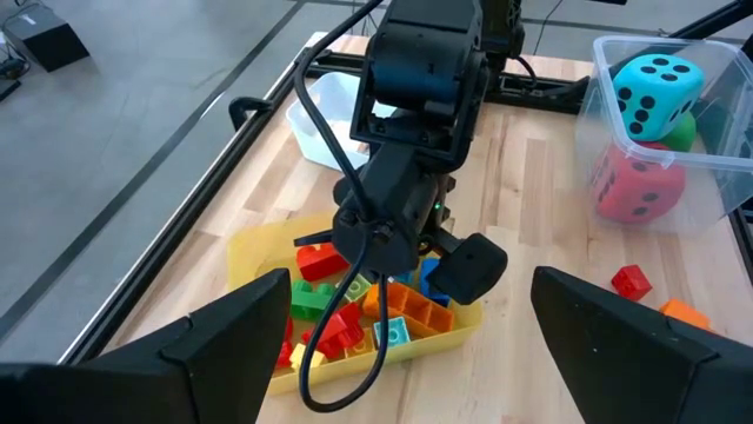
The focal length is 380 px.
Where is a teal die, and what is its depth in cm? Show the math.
Position in the image: (660, 80)
Endpoints: (623, 68), (680, 116)
Size in pixels = sqrt((680 - 623)^2 + (116 - 68)^2) = 75 px
True size: about 9.1 cm
Depth = focal length * true size / size in pixels = 380 * 9.1 / 75 = 46.1 cm
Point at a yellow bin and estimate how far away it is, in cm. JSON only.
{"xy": [260, 247], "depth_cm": 48.1}
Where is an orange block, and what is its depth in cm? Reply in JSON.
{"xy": [678, 307], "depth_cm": 41.2}
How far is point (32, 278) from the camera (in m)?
1.580
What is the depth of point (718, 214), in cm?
46.7
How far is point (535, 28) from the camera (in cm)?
268.3
